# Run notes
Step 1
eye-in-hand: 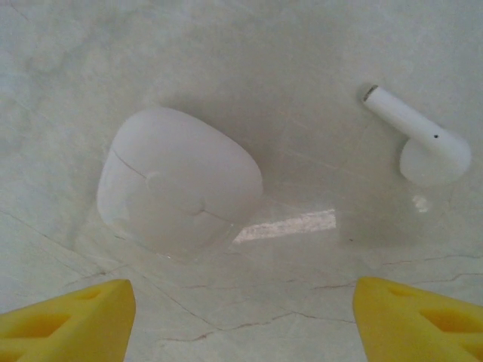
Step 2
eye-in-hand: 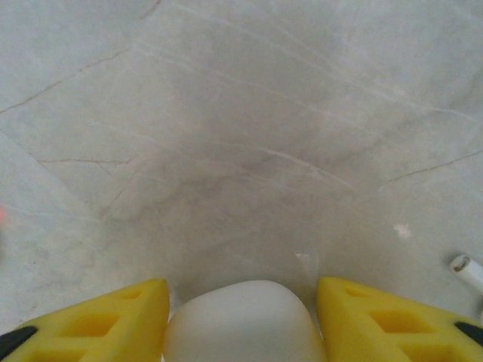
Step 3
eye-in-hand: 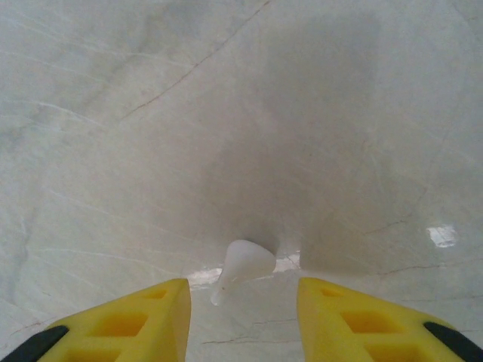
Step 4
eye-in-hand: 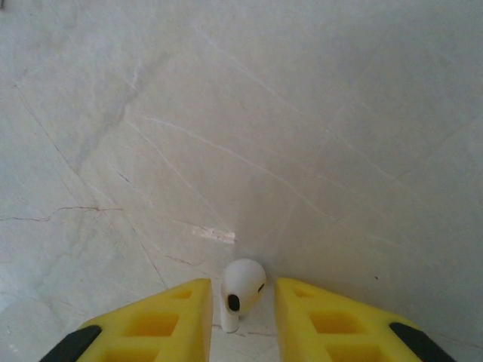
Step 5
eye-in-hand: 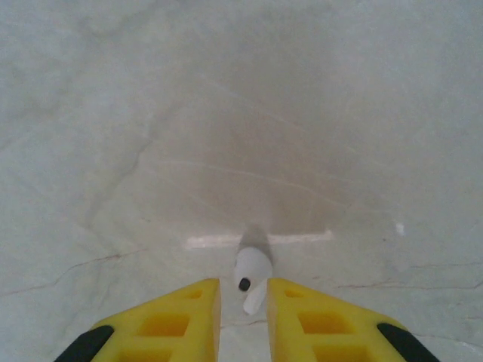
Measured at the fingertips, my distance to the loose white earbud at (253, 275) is 0.7 in.
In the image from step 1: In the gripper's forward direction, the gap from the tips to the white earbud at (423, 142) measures 0.3 in.
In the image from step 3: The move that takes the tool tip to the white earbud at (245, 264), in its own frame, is 0.0 in to the right, 0.0 in up and 0.5 in forward.
